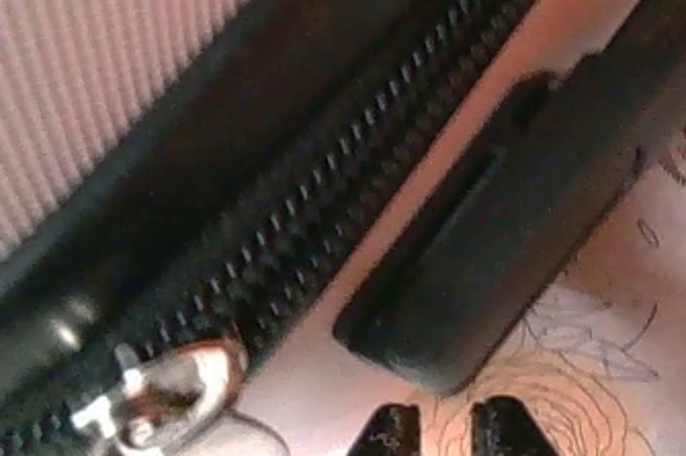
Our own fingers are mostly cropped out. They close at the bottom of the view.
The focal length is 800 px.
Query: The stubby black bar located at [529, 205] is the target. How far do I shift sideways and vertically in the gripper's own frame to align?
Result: Right 10mm; up 27mm
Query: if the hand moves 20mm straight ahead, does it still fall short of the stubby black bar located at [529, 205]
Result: No
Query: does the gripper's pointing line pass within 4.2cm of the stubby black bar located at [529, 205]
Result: Yes
